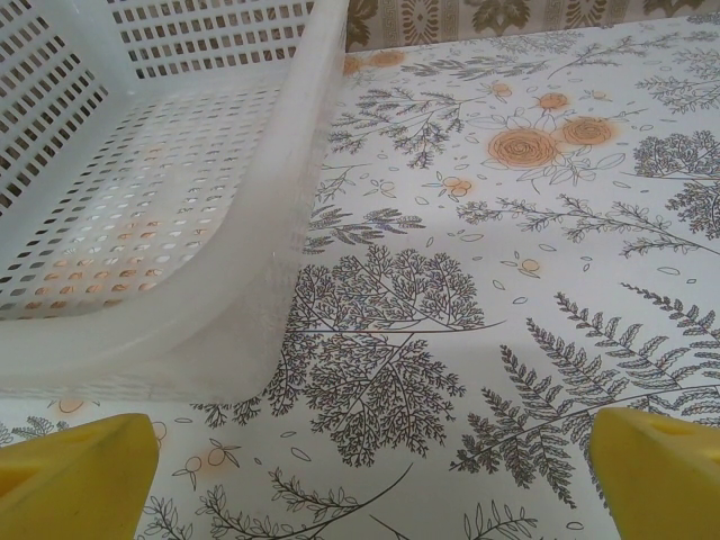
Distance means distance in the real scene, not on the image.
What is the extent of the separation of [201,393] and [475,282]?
0.411ft

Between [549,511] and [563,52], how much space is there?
321 mm

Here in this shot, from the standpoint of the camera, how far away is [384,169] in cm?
26.6

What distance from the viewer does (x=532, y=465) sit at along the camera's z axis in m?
0.150

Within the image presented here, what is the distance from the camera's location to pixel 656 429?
7.8 cm

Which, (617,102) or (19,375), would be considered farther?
(617,102)

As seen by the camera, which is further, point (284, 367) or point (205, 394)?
point (284, 367)

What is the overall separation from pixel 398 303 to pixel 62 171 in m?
0.259

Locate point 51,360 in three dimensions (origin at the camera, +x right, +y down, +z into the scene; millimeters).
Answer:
(-74, 21, 103)

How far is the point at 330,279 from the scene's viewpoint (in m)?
0.216

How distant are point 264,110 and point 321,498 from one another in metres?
0.271

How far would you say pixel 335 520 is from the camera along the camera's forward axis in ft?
0.484

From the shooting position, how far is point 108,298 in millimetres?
225

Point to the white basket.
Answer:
(281, 225)

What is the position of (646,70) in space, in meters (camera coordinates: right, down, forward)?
(0.194, -0.138, 0.298)

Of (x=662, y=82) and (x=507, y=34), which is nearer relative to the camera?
(x=662, y=82)

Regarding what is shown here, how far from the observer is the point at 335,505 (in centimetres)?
15.0

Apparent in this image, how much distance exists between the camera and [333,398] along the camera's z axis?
6.93 inches
